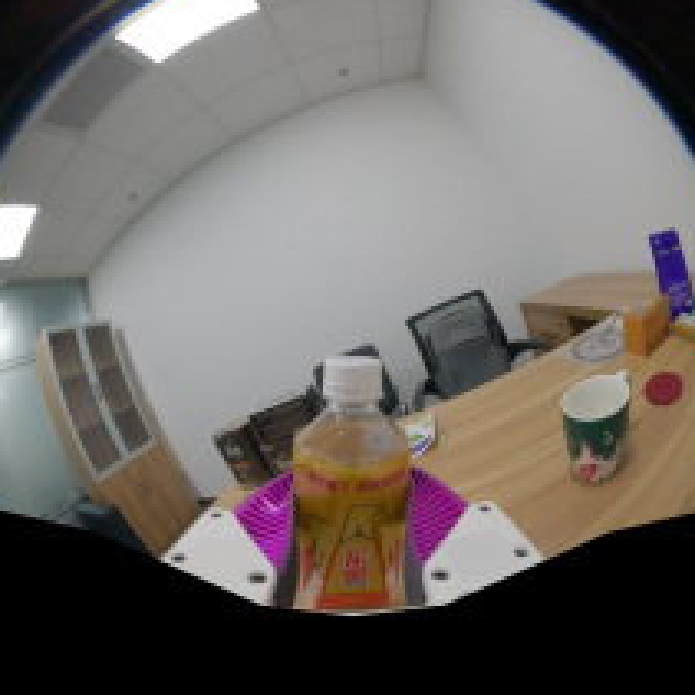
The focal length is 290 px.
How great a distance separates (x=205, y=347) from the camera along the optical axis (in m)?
1.811

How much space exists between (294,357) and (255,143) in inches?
61.15

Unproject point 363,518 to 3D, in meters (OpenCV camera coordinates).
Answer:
(0.006, 0.064, 0.094)

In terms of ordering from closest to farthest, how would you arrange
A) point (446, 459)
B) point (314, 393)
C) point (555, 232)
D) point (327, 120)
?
point (446, 459) → point (314, 393) → point (555, 232) → point (327, 120)

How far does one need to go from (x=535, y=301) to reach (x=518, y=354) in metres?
0.255

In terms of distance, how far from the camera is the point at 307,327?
171.9cm

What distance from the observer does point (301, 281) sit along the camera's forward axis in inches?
66.18

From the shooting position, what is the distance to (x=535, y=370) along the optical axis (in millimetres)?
542

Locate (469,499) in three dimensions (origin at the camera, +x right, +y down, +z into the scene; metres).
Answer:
(0.147, 0.184, 0.291)

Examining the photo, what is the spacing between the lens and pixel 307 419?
507 mm

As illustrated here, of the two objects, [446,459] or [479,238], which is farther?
[479,238]

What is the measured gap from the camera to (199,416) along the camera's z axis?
6.228ft

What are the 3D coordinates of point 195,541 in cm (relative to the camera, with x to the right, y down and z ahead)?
(-4.9, 6.2, 6.6)

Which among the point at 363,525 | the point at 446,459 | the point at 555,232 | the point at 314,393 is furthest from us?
the point at 555,232

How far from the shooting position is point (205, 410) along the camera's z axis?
188.3cm

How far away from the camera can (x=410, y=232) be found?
5.161 ft

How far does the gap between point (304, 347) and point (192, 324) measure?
83.7cm

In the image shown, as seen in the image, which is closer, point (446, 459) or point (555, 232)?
point (446, 459)

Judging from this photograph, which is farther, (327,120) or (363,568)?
(327,120)

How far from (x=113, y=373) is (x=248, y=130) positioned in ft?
6.883

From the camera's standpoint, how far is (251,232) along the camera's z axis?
5.461 feet

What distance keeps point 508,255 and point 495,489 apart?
1665 mm

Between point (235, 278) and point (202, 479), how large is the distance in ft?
5.371
